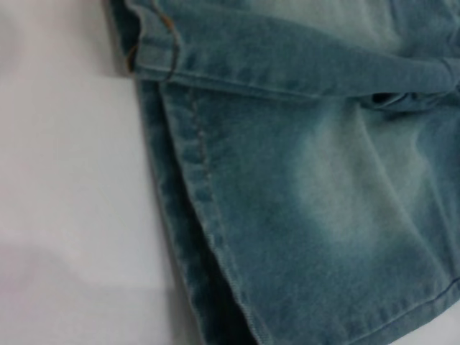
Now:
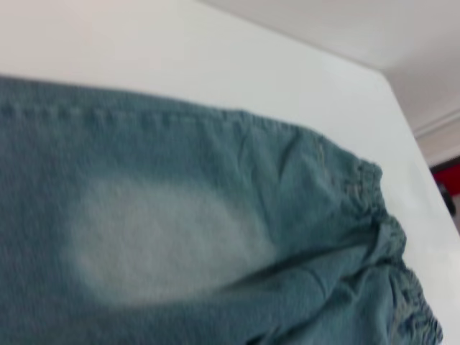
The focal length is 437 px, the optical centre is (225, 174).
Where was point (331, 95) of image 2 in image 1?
out of view
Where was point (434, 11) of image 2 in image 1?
out of view
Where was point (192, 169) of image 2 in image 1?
out of view
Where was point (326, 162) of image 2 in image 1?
out of view
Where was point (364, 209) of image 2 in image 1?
out of view
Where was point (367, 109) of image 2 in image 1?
out of view
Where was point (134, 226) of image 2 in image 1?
out of view
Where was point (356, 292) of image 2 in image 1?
out of view
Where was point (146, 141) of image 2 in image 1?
out of view
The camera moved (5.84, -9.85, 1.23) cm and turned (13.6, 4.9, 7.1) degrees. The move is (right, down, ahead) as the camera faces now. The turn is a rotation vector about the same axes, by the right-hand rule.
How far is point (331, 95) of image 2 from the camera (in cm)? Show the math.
Match in image 1: out of view, so can't triangulate
Depth: about 62.0 cm
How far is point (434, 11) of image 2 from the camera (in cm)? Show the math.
Match in image 1: out of view, so can't triangulate
Depth: about 65.7 cm
